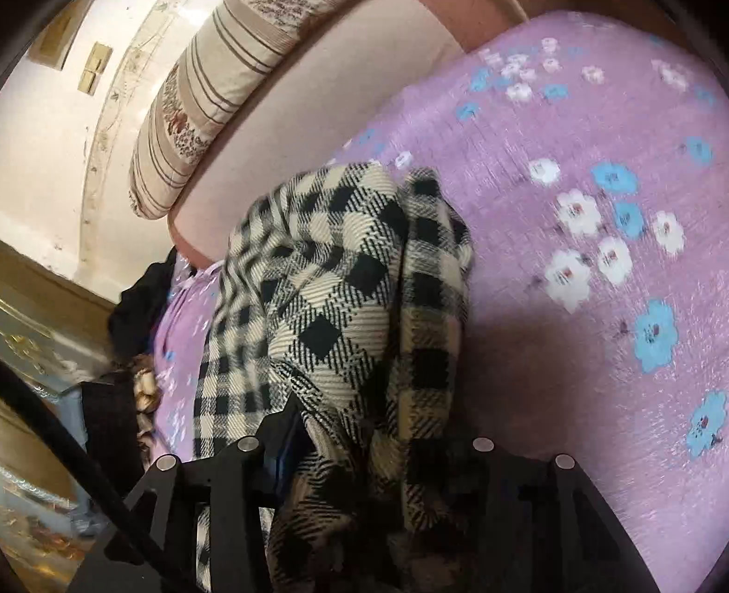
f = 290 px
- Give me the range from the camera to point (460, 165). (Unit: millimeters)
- 159mm
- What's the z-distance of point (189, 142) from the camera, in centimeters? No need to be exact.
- 36cm
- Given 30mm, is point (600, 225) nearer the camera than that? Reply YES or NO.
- NO
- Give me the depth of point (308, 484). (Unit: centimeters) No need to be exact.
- 7cm
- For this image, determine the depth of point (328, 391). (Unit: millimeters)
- 83mm
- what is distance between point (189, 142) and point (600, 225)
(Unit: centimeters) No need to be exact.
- 53cm
